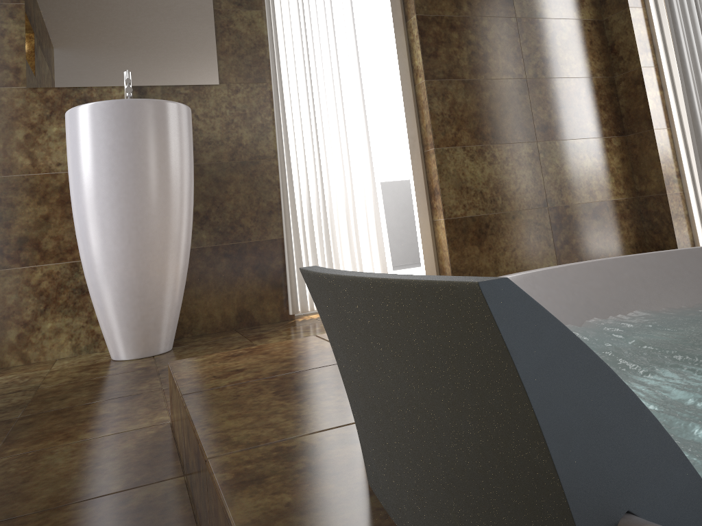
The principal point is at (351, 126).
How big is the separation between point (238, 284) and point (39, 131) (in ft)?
3.35

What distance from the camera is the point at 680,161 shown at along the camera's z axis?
10.7 ft

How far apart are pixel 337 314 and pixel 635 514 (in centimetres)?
24

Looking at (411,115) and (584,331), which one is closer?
(584,331)

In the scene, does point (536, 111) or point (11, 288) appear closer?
point (11, 288)

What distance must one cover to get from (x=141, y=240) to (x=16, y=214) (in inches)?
24.7

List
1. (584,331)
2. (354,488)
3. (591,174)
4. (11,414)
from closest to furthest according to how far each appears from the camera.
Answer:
(354,488) → (584,331) → (11,414) → (591,174)

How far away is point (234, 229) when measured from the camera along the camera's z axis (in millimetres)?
2573

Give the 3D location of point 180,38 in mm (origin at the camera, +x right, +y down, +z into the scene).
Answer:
(-761, -394, 2648)

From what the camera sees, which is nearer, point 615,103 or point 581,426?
point 581,426

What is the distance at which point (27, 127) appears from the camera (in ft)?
7.78

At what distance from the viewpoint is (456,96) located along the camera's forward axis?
3107 mm

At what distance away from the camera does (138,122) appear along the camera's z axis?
2.09 m

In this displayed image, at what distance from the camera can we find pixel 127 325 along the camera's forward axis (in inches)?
80.3

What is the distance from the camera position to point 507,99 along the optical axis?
321 centimetres

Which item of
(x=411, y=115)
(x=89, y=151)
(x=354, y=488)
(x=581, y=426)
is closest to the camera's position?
(x=581, y=426)

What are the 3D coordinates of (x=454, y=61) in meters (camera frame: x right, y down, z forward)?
(0.55, -0.35, 3.14)

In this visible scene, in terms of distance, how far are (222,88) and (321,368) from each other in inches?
71.2

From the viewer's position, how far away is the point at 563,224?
3182 mm

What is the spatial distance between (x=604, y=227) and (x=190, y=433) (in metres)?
2.93

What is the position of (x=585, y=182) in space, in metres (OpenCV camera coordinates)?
(1.30, 0.31, 3.29)

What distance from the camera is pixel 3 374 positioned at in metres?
2.06

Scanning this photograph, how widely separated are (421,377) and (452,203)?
2.65 metres
